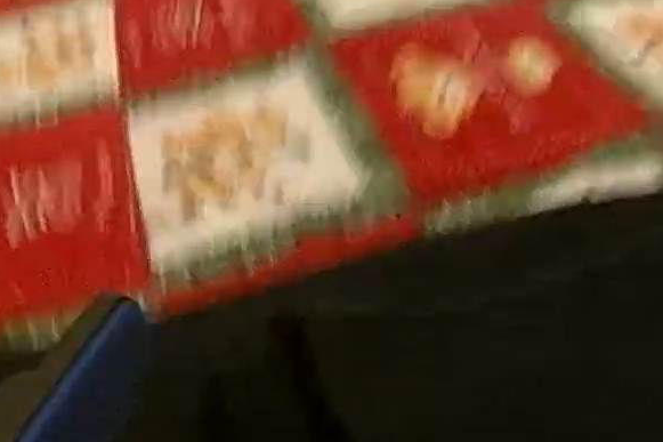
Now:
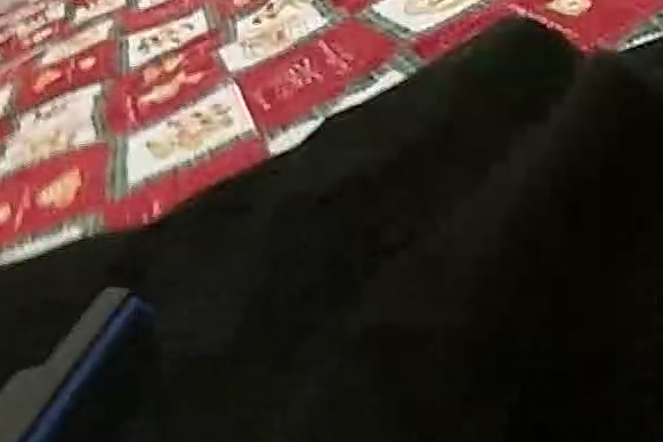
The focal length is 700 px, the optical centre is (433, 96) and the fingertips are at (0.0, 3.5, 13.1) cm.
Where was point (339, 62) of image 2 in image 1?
[235, 25]
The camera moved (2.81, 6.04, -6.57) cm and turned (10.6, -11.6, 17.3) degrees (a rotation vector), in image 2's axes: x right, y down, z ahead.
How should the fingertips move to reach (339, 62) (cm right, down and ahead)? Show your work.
Match in image 1: (235, 25)
Lens distortion: small
With the camera's turn undone = (235, 25) rotated by (-10.6, 11.6, -17.3) degrees = (387, 193)
Parallax in y = 193 - 62 = 131 px
Pixels from centre = 193 - 96 = 97 px
Depth = (focal length · move down - pixels from centre · move ahead) / parallax = (700 · 6.04 - 97 · (-6.57)) / 131 = (4228 - (-637.29)) / 131 = 4865.29 / 131 = 37.1 cm
Right of the camera = (x - centre x) · depth / focal length = (339 - 433) · 37.1 / 700 = -5.0 cm
Down from the camera = (y - centre y) · depth / focal length = (62 - 96) · 37.1 / 700 = -1.8 cm
Offset = (right, down, depth) - fingertips = (-5.0, -1.8, 37.1) - (0.0, 3.5, 13.1) = (-5.0, -5.3, 24.0) cm
Between the fingers? no
